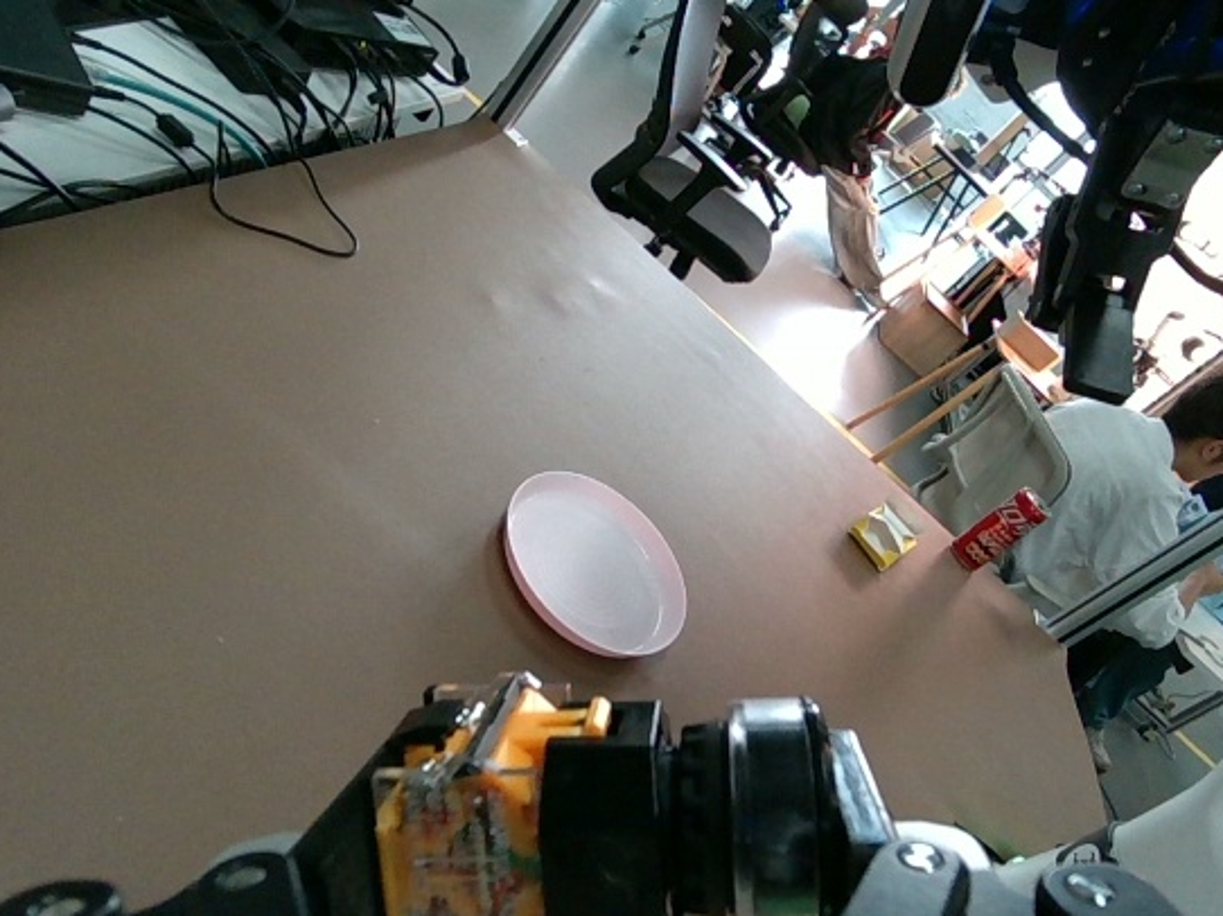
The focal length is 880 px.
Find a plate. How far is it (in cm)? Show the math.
Pixel: (592, 565)
Edges: (517, 491), (669, 643)
Span in the image = sqrt((669 - 517)**2 + (643 - 491)**2) = 215 px
True span ~ 18.4 cm
Depth = focal length * true span / span in the image = 880 * 18.4 / 215 = 75.3 cm
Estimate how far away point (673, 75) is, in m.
2.567
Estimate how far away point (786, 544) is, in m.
1.036
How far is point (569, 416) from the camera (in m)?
0.911
